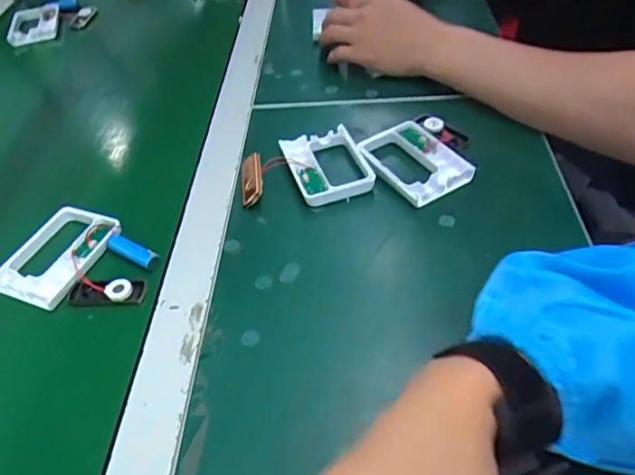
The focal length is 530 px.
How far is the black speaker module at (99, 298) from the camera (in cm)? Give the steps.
Edge pixels: (69, 294), (145, 292)
Real span: about 6.2 cm
Span in the image = sqrt((145 - 69)^2 + (294 - 292)^2) = 76 px
Depth = focal length * real span / span in the image = 530 * 6.2 / 76 = 43.2 cm
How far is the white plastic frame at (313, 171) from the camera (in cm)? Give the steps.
Edge pixels: (293, 177), (361, 153)
Real span: about 6.9 cm
Span in the image = sqrt((361 - 293)^2 + (177 - 153)^2) = 72 px
Depth = focal length * real span / span in the image = 530 * 6.9 / 72 = 50.8 cm
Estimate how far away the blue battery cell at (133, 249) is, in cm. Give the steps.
Edge pixels: (108, 239), (157, 264)
Real span: about 4.6 cm
Span in the image = sqrt((157 - 108)^2 + (264 - 239)^2) = 55 px
Depth = focal length * real span / span in the image = 530 * 4.6 / 55 = 44.3 cm
